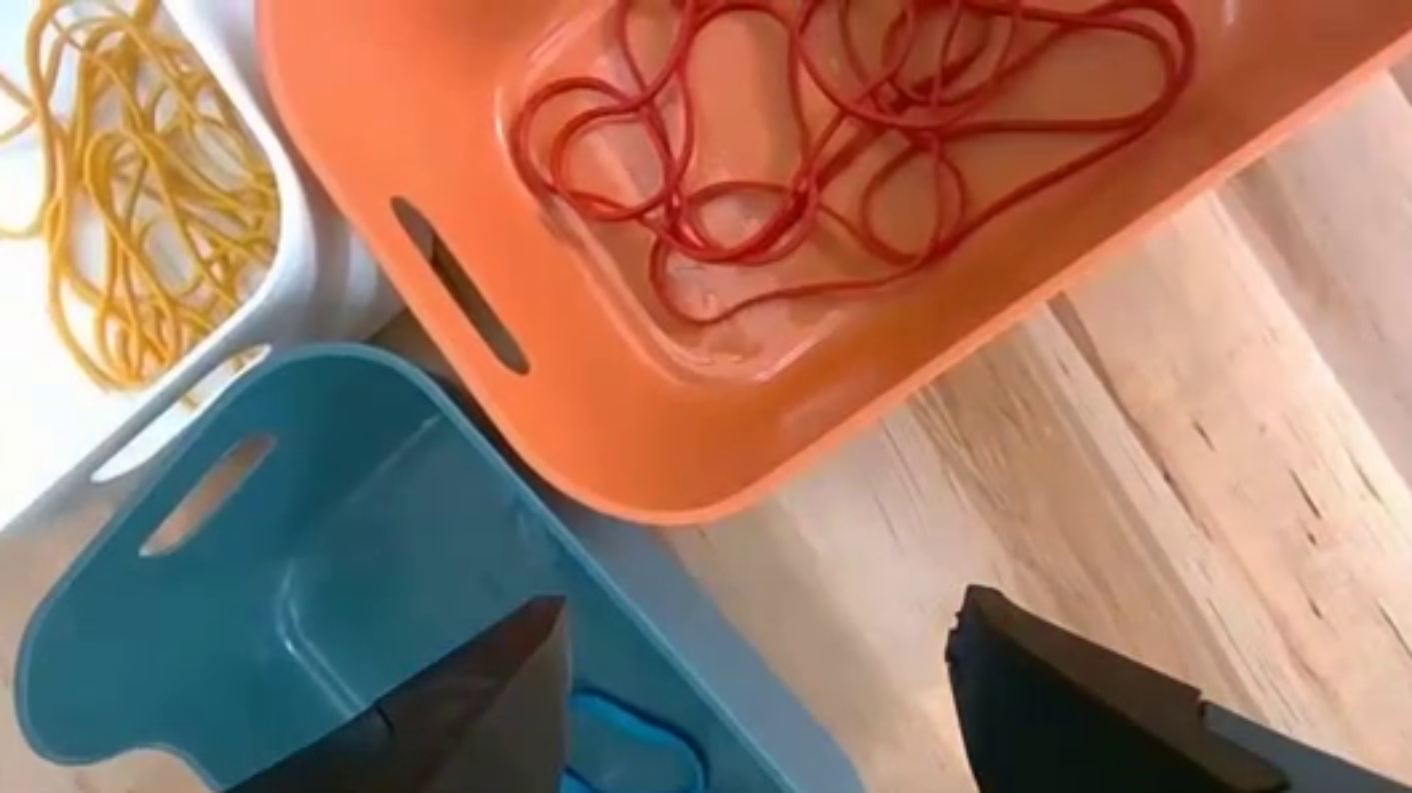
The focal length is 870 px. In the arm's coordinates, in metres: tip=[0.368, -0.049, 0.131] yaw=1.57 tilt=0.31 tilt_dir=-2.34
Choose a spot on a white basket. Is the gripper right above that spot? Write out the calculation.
White basket: at (28, 436)
Spot straight below the gripper: (840, 477)
Gap right in the image ≈ -0.228 m
Gap up in the image ≈ 0.009 m
Image right, in the arm's axes = (cos(yaw), sin(yaw)) = (cos(1.57), sin(1.57)) = (0.001, 1.000)
Image up, in the arm's axes = (-sin(yaw), cos(yaw)) = (-1.000, 0.001)
Move = gap right × image right + gap up × image up = -0.228 × (0.001, 1.000) + 0.009 × (-1.000, 0.001) = (-0.009, -0.228) m
New position = tip + move = (0.368, -0.049) + (-0.009, -0.228) = (0.359, -0.277) m
Length of the move = √((-0.009)² + (-0.228)²) = 0.228 m
Lined up (within 0.02 m)? 0.228 ≥ 0.02, so no
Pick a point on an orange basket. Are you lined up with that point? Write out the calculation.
Orange basket: at (663, 412)
Spot straight below the gripper: (840, 477)
Gap right in the image ≈ -0.046 m
Gap up in the image ≈ 0.018 m
Image right, in the arm's axes = (cos(yaw), sin(yaw)) = (cos(1.57), sin(1.57)) = (0.001, 1.000)
Image up, in the arm's axes = (-sin(yaw), cos(yaw)) = (-1.000, 0.001)
Move = gap right × image right + gap up × image up = -0.046 × (0.001, 1.000) + 0.018 × (-1.000, 0.001) = (-0.018, -0.046) m
New position = tip + move = (0.368, -0.049) + (-0.018, -0.046) = (0.350, -0.095) m
Length of the move = √((-0.018)² + (-0.046)²) = 0.049 m
Lined up (within 0.02 m)? 0.049 ≥ 0.02, so no
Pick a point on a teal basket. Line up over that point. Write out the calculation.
Teal basket: at (212, 644)
Spot straight below the gripper: (840, 477)
Gap right in the image ≈ -0.181 m
Gap up in the image ≈ -0.052 m
Image right, in the arm's axes = (cos(yaw), sin(yaw)) = (cos(1.57), sin(1.57)) = (0.001, 1.000)
Image up, in the arm's axes = (-sin(yaw), cos(yaw)) = (-1.000, 0.001)
Move = gap right × image right + gap up × image up = -0.181 × (0.001, 1.000) + (-0.052) × (-1.000, 0.001) = (0.052, -0.181) m
New position = tip + move = (0.368, -0.049) + (0.052, -0.181) = (0.420, -0.230) m
Length of the move = √(0.052² + (-0.181)²) = 0.188 m
Lined up to begin with (within 0.02 m)? 0.188 ≥ 0.02, so no
